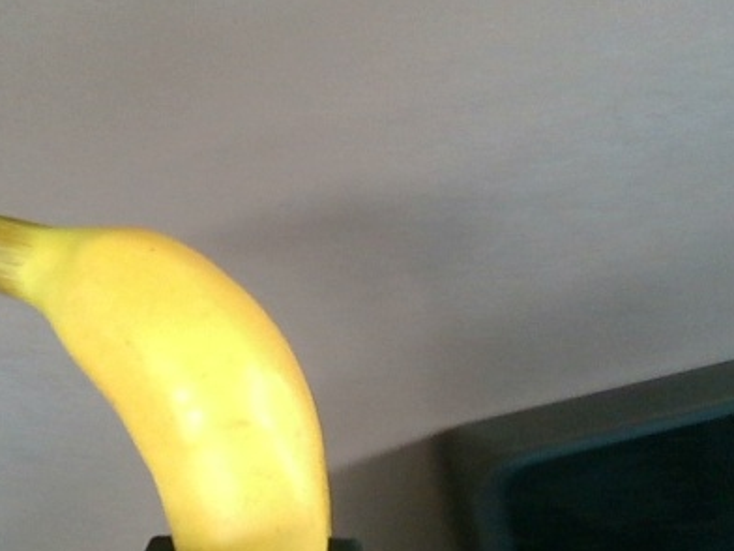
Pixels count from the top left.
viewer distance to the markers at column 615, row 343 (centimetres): No markers visible.
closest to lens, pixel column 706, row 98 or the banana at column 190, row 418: banana at column 190, row 418
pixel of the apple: No apple in view.
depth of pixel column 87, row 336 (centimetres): 14.2
